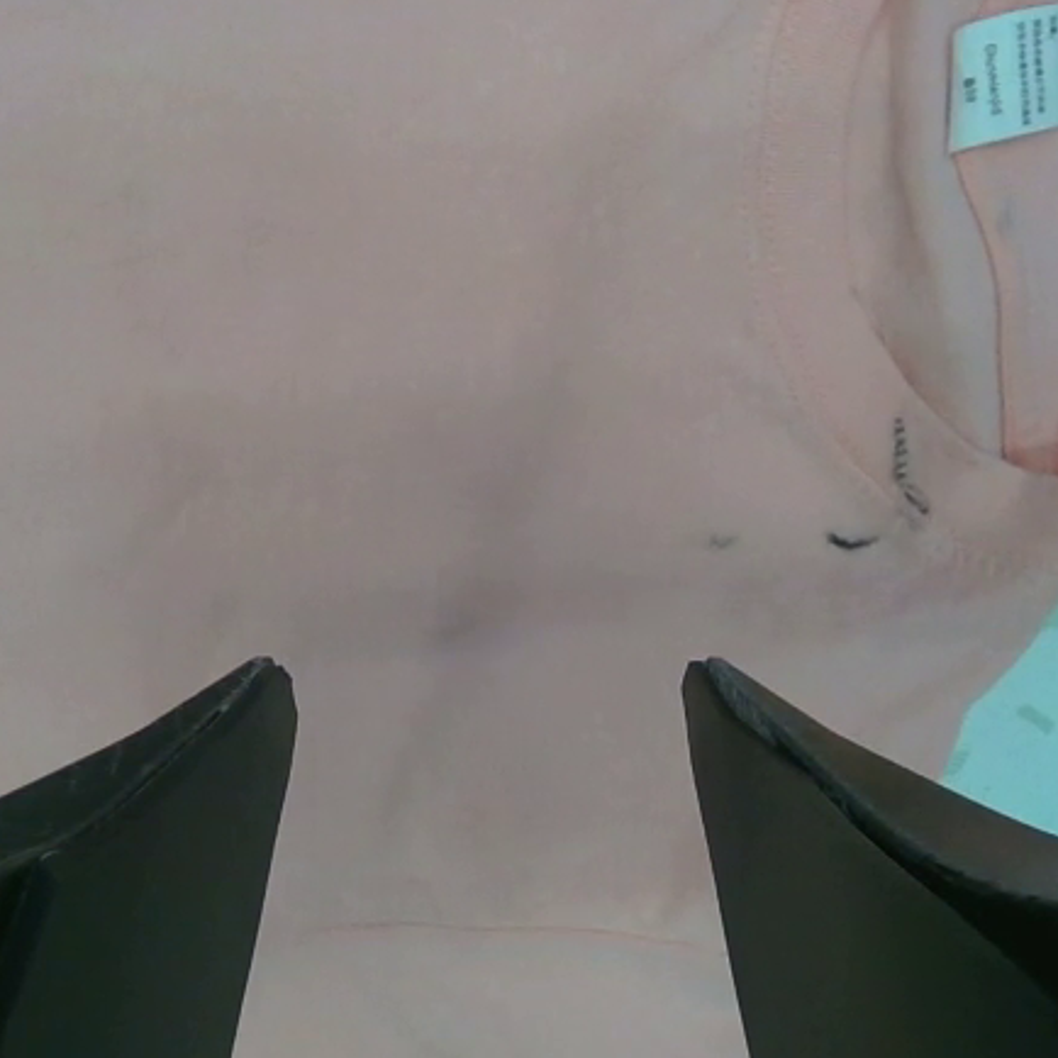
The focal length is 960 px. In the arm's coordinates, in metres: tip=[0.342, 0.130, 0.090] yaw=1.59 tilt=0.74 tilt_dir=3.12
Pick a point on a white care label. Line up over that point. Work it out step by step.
White care label: pixel (1025, 62)
Going straight down, the gripper lands at: (475, 595)
Gap right in the image ~ 0.119 m
Gap up in the image ~ 0.120 m
Image right, in the arm's axes = (cos(yaw), sin(yaw)) = (cos(1.59), sin(1.59)) = (-0.019, 1.000)
Image up, in the arm's axes = (-sin(yaw), cos(yaw)) = (-1.000, -0.019)
Move = gap right * image right + gap up * image up = 0.119 * (-0.019, 1.000) + 0.120 * (-1.000, -0.019) = (-0.122, 0.117) m
Goal = tip + move = (0.342, 0.130) + (-0.122, 0.117) = (0.220, 0.247) m
Distance to move = sqrt((-0.122)**2 + 0.117**2) = 0.169 m
Already lined up (within 0.02 m)? 0.169 >= 0.02, so no
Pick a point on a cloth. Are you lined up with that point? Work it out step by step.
Cloth: pixel (493, 344)
Going straight down, the gripper lands at: (475, 595)
Gap right in the image ~ 0.004 m
Gap up in the image ~ 0.058 m
Image right, in the arm's axes = (cos(yaw), sin(yaw)) = (cos(1.59), sin(1.59)) = (-0.019, 1.000)
Image up, in the arm's axes = (-sin(yaw), cos(yaw)) = (-1.000, -0.019)
Move = gap right * image right + gap up * image up = 0.004 * (-0.019, 1.000) + 0.058 * (-1.000, -0.019) = (-0.058, 0.003) m
Goal = tip + move = (0.342, 0.130) + (-0.058, 0.003) = (0.284, 0.133) m
Distance to move = sqrt((-0.058)**2 + 0.003**2) = 0.058 m
Lined up (within 0.02 m)? 0.058 >= 0.02, so no
